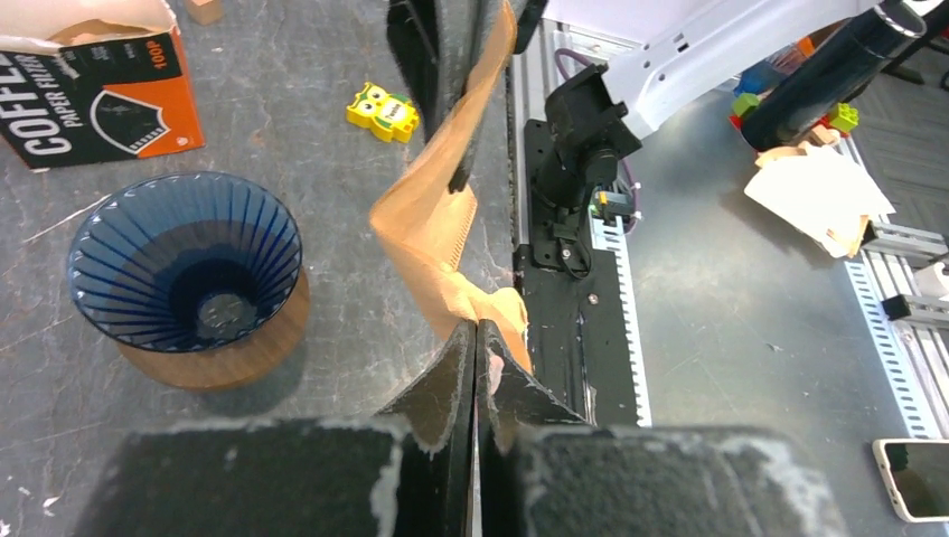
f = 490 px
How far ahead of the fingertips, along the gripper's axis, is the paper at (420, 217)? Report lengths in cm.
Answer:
3.0 cm
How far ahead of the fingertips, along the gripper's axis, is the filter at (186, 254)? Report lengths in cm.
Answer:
9.3 cm
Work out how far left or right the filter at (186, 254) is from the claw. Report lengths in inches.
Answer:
6.2 in to the left
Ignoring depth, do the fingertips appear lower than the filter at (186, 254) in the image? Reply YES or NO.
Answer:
YES
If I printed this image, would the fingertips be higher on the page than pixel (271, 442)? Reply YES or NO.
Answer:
YES
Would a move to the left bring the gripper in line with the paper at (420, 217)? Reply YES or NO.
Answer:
YES
